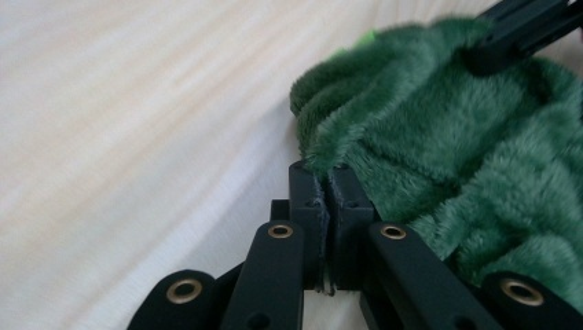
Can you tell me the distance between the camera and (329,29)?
196 mm

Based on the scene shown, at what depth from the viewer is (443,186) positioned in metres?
0.113

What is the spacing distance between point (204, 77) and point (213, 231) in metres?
0.089

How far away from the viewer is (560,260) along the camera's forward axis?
8.5cm

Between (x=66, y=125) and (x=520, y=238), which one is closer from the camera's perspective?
(x=520, y=238)

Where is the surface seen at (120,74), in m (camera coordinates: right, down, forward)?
(-0.095, -0.050, 0.164)

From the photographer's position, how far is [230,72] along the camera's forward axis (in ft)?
0.562

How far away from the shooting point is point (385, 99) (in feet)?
0.303

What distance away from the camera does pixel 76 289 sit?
11.2 cm

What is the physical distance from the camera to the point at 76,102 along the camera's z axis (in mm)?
153

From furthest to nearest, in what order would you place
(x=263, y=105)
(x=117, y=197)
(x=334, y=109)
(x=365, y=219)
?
(x=263, y=105), (x=117, y=197), (x=334, y=109), (x=365, y=219)

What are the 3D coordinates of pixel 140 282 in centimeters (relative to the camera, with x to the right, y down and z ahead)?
(-5.8, 4.5, 11.5)

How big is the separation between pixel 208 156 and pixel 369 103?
0.272 ft

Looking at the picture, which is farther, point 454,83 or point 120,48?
point 120,48

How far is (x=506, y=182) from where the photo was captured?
9.3 cm

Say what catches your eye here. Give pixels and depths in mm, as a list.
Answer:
- cloth [466, 150]: 118 mm
